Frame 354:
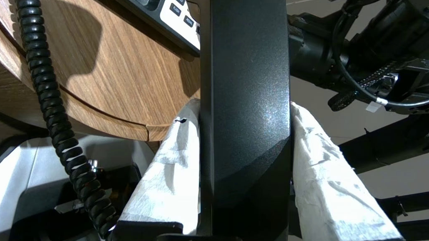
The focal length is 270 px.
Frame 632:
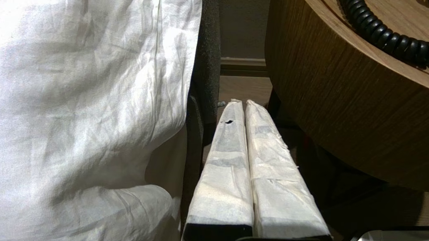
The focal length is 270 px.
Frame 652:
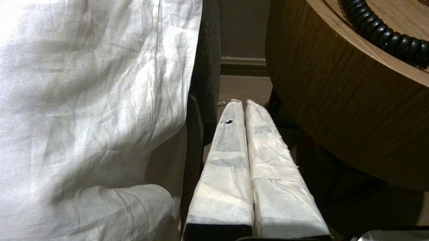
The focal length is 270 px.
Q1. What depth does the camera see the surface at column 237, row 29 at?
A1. 84.3 centimetres

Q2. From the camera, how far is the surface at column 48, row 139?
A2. 15.3 centimetres

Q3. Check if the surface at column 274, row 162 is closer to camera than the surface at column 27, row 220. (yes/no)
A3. yes

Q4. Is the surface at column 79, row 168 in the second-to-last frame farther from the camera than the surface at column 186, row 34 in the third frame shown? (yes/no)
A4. no

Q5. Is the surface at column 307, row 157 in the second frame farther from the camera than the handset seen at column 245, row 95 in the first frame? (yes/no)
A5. yes

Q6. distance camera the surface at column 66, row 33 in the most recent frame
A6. 16.7 centimetres

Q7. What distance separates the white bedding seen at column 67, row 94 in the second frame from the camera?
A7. 16.6 centimetres

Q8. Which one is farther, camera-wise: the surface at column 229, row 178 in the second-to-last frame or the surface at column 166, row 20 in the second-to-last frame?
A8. the surface at column 166, row 20 in the second-to-last frame

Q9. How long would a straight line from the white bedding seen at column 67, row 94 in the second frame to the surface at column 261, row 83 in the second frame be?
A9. 92.1 centimetres

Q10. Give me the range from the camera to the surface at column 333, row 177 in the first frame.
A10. 7.2 centimetres

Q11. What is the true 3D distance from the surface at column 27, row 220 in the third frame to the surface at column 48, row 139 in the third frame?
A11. 4.4 centimetres

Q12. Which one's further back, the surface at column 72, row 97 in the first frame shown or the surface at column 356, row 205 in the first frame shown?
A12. the surface at column 72, row 97 in the first frame shown

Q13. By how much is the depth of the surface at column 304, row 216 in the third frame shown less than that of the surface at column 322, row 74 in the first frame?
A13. 22.9 centimetres

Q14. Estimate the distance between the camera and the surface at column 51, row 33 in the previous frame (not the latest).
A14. 16.1 centimetres

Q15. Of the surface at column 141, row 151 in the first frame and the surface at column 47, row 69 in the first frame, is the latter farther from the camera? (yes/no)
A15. no

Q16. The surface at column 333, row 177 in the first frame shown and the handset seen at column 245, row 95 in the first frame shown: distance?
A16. 3.7 centimetres

